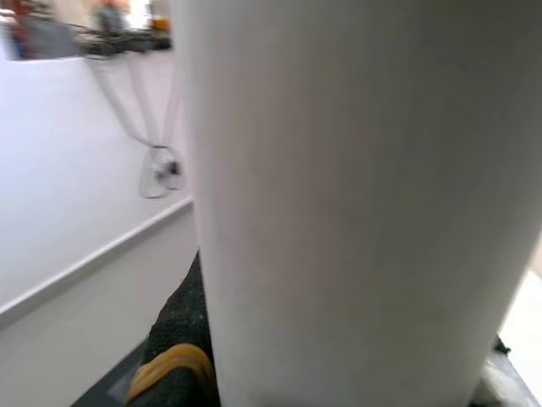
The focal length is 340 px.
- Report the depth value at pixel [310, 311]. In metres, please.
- The camera is 0.052 metres from pixel [310, 311].
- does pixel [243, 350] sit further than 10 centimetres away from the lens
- No.
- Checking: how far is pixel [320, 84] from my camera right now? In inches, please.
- Its depth is about 1.7 inches.
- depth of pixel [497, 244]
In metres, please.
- Pixel [497, 244] sits about 0.049 metres away.
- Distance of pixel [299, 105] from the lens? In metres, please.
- Around 0.045 metres.
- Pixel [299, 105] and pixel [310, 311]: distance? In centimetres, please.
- I'd say 3.1 centimetres.
